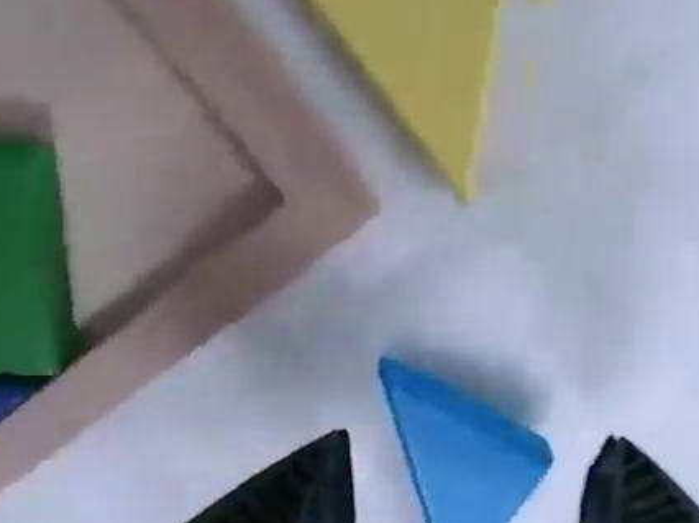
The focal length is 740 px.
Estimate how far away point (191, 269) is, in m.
0.118
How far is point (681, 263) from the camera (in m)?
0.124
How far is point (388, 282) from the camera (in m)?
0.123
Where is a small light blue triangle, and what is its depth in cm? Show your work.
Position in the image: (465, 458)
Edge pixels: (410, 478), (542, 436)
Apparent span = √((542 - 410)² + (478 - 436)²) = 139 px
Physical span ≈ 2.4 cm
Depth = focal length · physical span / apparent span = 740 · 2.4 / 139 = 12.8 cm
